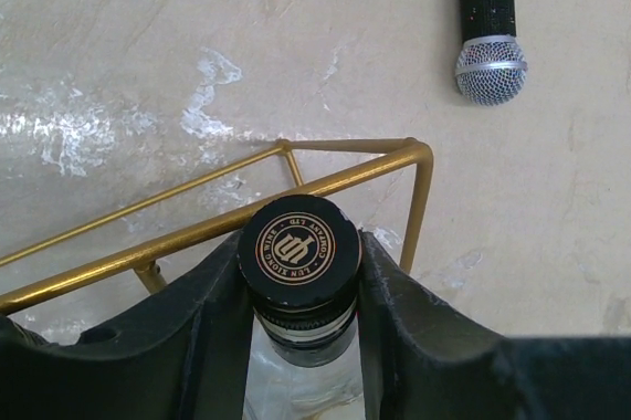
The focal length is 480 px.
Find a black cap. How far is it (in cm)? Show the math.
Position in the image: (298, 238)
Edges: (299, 196), (299, 328)
Span in the image = 328 - 196 = 132 px
Physical span: about 3.2 cm
Distance = focal length * physical span / span in the image = 480 * 3.2 / 132 = 11.6 cm
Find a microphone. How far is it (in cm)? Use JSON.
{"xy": [491, 63], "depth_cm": 33.0}
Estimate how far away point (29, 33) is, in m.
0.287
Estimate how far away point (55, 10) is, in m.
0.291
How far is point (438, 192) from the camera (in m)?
0.373
